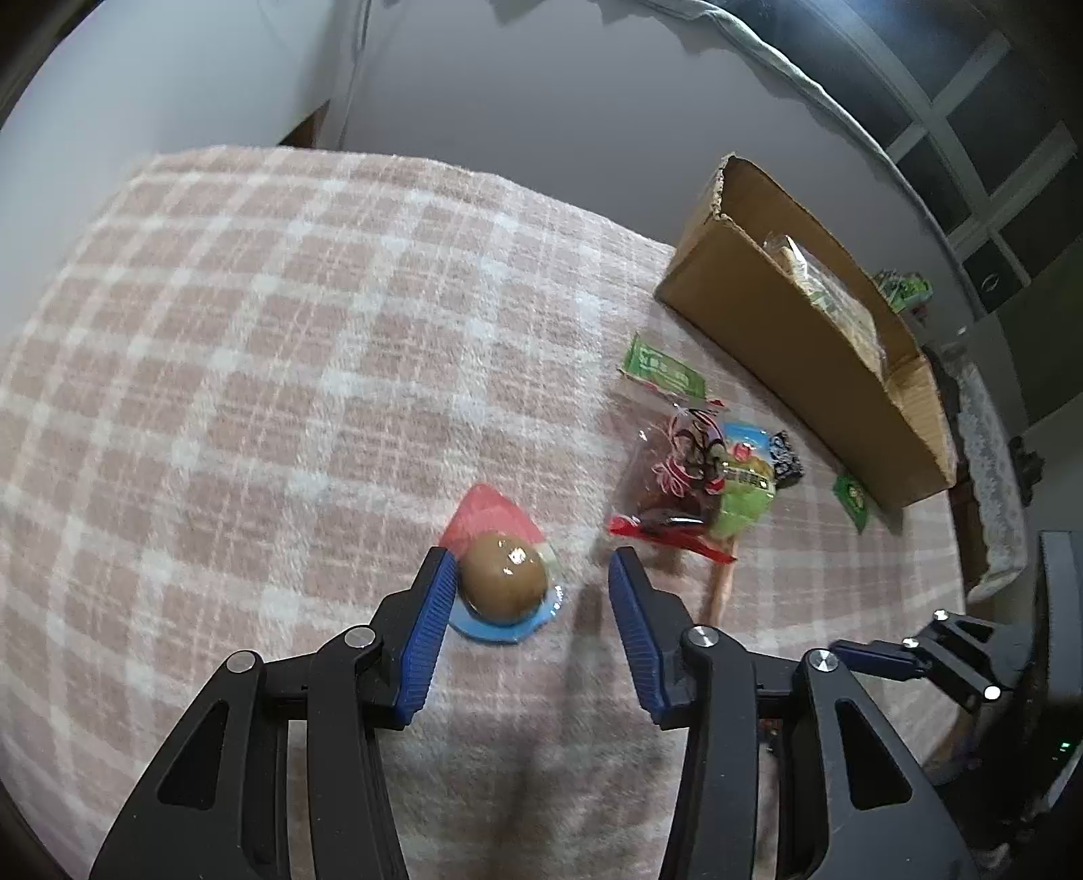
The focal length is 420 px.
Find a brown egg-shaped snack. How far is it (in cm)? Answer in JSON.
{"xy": [501, 573], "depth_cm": 11.6}
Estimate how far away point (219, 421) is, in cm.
11.4
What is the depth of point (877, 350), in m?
0.213
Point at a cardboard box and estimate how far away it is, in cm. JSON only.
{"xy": [889, 432], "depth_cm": 18.2}
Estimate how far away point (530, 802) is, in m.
0.100
